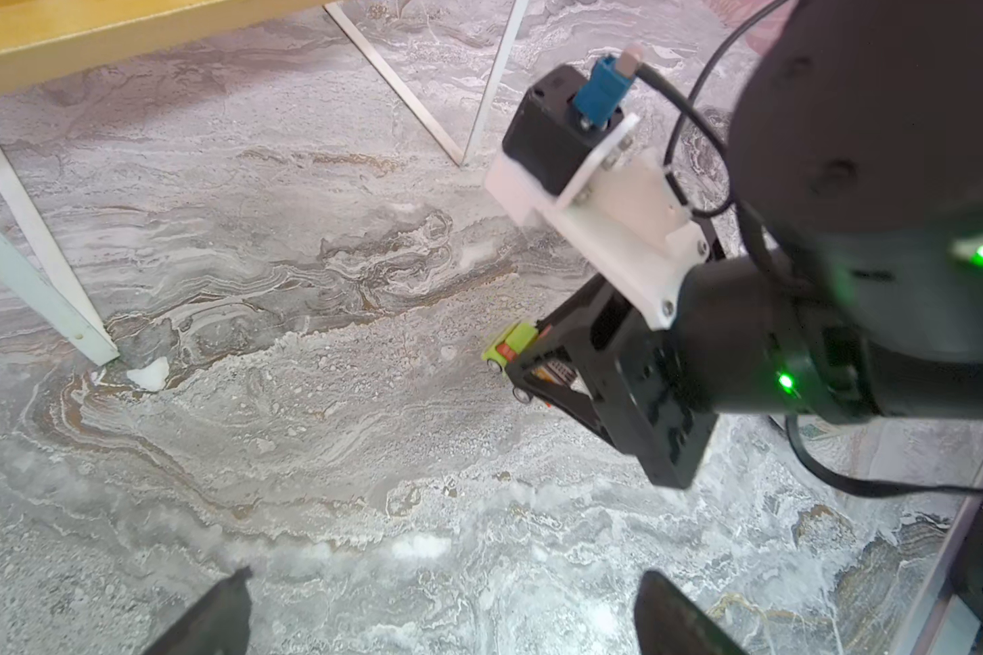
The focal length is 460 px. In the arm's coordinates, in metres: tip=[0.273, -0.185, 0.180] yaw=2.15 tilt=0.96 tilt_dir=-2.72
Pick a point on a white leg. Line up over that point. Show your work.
White leg: pixel (504, 50)
Where the gripper would land: (373, 588)
Offset right in the picture ≈ 0.055 m
Offset up in the picture ≈ 0.289 m
Picture right, in the arm's axes = (cos(yaw), sin(yaw)) = (cos(2.15), sin(2.15)) = (-0.547, 0.837)
Picture up, in the arm's axes = (-sin(yaw), cos(yaw)) = (-0.837, -0.547)
Move = offset right · picture right + offset up · picture up = 0.055 · (-0.547, 0.837) + 0.289 · (-0.837, -0.547) = (-0.272, -0.112) m
Target = tip + move = (0.273, -0.185) + (-0.272, -0.112) = (0.001, -0.297) m
Length of the move = √((-0.272)² + (-0.112)²) = 0.294 m
Lined up before the move (within 0.02 m)? 0.294 ≥ 0.02, so no
